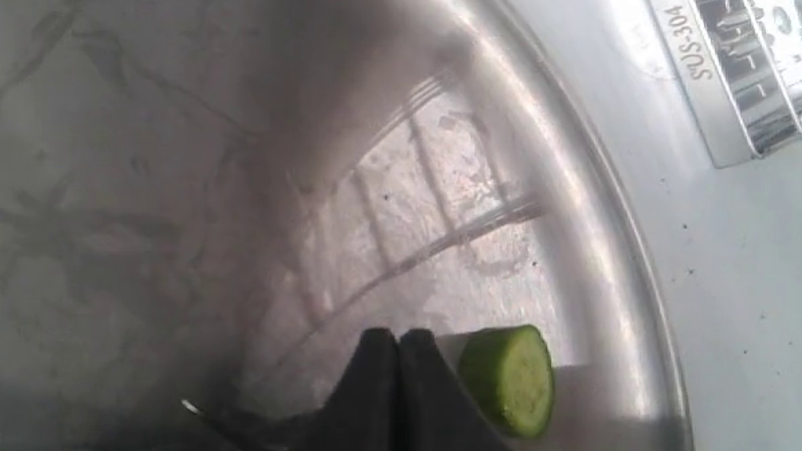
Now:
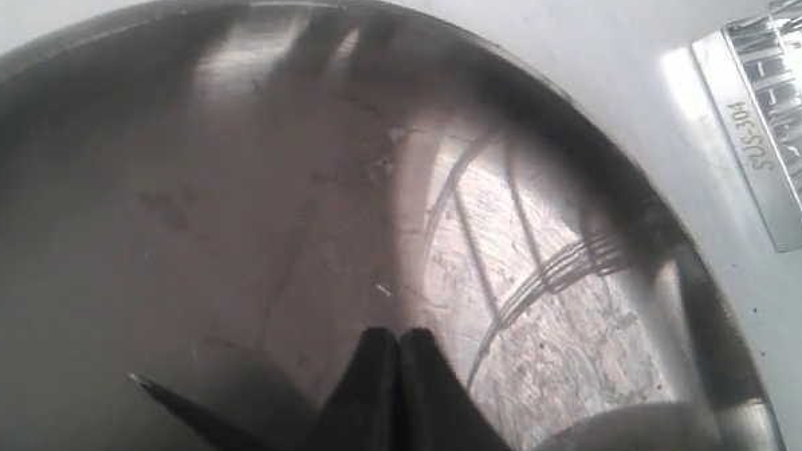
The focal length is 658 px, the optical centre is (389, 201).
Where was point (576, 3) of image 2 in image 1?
out of view
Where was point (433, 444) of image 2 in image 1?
on the gripper
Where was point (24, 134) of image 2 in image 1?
out of view
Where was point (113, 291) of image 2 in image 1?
out of view
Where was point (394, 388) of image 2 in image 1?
on the gripper
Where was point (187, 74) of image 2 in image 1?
out of view
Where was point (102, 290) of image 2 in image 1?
out of view
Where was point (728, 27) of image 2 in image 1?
out of view
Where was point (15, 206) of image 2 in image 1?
out of view
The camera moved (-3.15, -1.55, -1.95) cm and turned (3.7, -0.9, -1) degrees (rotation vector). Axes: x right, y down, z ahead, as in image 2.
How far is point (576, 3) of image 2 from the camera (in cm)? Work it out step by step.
Match in image 1: out of view, so can't triangulate
Estimated depth ≈ 25.3 cm
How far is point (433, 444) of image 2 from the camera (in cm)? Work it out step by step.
Match in image 1: it moves with the camera, so can't triangulate
Estimated depth ≈ 7.9 cm
